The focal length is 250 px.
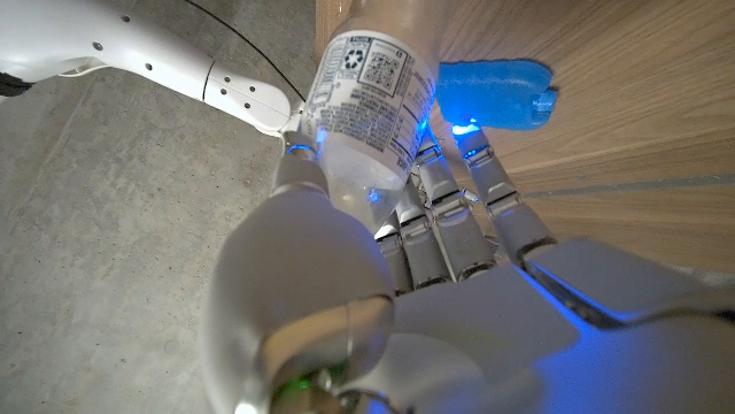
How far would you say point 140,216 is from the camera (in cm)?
80.3

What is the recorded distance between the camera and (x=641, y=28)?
7.38 inches

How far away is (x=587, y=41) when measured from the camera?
0.701 feet

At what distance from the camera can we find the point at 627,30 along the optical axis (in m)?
0.193

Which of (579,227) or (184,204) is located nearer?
(579,227)

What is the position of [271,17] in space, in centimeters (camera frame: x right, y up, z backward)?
(-32.2, 61.4, -84.4)

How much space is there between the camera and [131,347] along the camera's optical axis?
2.667 feet

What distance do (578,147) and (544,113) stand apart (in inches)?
3.61

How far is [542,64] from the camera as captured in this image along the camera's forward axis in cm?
25.0

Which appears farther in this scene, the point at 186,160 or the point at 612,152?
the point at 186,160

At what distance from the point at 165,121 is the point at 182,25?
0.889 ft

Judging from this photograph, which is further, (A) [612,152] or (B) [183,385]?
(B) [183,385]

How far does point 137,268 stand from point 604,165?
1162 millimetres

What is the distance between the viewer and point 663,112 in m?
0.233

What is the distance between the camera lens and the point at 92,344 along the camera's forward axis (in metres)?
0.788

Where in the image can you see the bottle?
(368,85)

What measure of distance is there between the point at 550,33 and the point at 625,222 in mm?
368

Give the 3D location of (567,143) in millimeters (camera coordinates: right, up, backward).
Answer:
(257, 91, -329)
